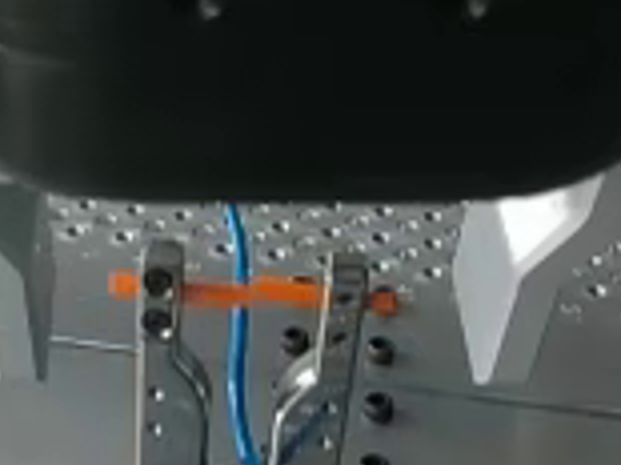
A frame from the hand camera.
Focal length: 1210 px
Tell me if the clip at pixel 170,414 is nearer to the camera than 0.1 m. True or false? false
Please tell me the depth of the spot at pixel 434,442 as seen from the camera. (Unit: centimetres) Depth: 39.0 cm.
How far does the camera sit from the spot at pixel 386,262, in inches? Approximately 18.7 in.
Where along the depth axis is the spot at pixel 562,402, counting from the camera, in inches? Estimated at 16.3 in.
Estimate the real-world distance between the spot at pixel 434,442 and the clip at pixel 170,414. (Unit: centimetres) Somewhere around 21.7 cm.
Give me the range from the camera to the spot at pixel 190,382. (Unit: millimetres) 182 mm, roughly.
